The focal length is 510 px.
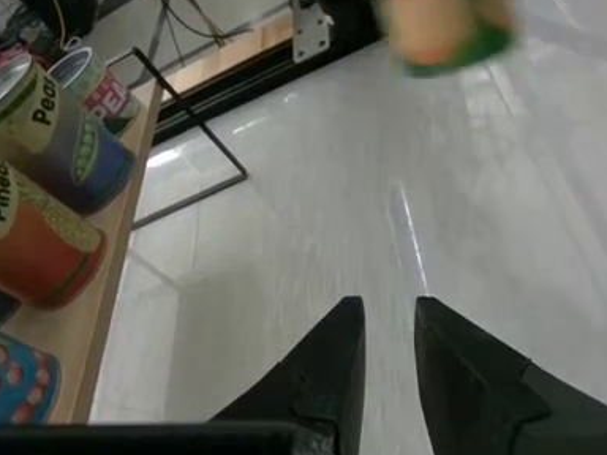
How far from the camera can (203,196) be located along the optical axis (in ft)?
1.966

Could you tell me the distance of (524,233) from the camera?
0.369 metres

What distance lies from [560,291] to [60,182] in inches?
13.61

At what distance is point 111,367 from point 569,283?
1.365 ft

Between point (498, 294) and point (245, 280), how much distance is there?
234 millimetres

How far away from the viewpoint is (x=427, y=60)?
23.6 centimetres

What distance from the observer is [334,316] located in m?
0.093

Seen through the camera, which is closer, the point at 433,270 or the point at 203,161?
the point at 433,270

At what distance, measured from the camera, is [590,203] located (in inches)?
13.98

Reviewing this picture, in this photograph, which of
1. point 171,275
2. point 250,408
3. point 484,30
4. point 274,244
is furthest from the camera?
point 171,275

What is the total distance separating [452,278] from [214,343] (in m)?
0.217

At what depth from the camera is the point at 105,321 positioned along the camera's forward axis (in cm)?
32.0

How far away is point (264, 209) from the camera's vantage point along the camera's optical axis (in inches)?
20.94

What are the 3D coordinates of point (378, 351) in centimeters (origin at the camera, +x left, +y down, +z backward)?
(-5.5, 9.1, -37.2)

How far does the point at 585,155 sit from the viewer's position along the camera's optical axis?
1.246ft

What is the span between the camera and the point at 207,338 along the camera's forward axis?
18.36 inches

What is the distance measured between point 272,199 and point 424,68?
0.314 meters

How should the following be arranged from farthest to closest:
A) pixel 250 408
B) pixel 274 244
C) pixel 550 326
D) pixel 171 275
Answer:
pixel 171 275, pixel 274 244, pixel 550 326, pixel 250 408

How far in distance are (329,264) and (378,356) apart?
0.334 ft

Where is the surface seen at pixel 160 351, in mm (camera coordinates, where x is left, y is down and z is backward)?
(132, 116, -487)

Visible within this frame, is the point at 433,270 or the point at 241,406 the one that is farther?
the point at 433,270

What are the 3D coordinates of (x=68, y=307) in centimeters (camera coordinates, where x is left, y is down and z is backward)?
(14.7, 5.0, -33.2)

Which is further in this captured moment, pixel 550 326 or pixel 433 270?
pixel 433 270
